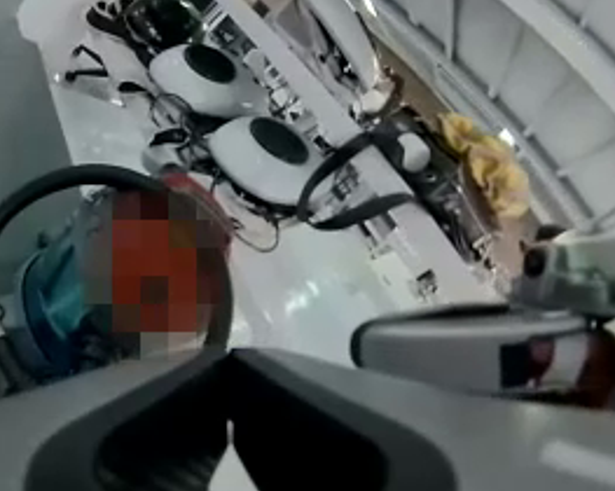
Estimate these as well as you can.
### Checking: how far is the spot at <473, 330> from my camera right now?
approximately 15.7cm

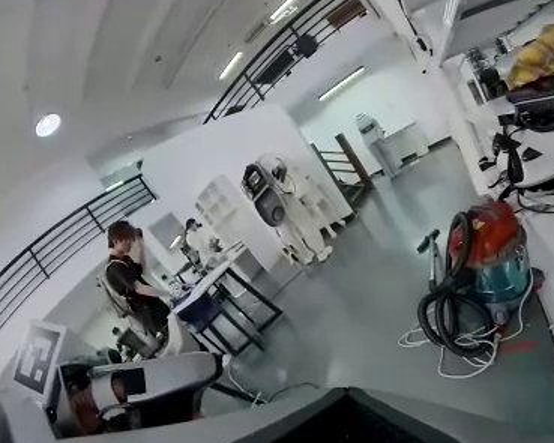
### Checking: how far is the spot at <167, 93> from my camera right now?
approximately 659.5cm

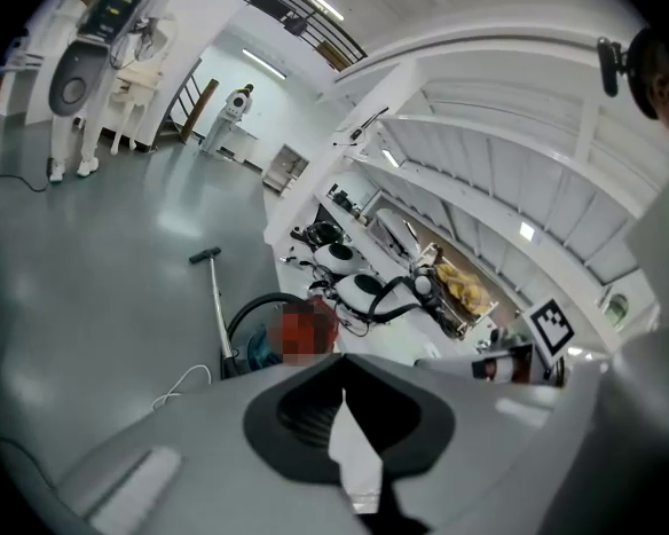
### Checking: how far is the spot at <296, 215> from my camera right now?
approximately 156.9cm

